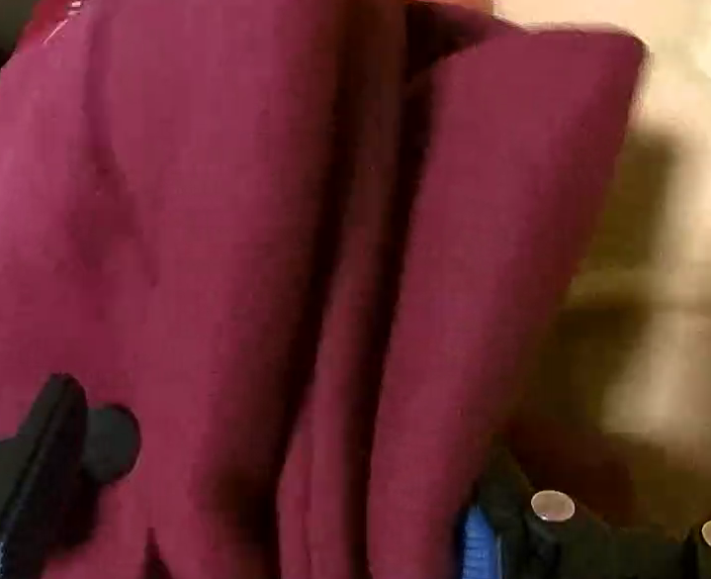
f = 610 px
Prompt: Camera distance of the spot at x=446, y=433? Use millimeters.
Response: The spot at x=446, y=433 lies at roughly 87 millimeters from the camera.

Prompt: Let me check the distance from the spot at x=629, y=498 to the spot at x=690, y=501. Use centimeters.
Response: Measured point to point, the spot at x=629, y=498 and the spot at x=690, y=501 are 1.6 centimeters apart.

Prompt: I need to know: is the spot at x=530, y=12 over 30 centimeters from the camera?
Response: no

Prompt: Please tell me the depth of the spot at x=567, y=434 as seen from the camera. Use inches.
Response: The spot at x=567, y=434 sits 5.7 inches from the camera.

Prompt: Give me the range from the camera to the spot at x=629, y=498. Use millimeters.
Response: The distance between the lens and the spot at x=629, y=498 is 132 millimeters.

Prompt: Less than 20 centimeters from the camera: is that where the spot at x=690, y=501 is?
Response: yes

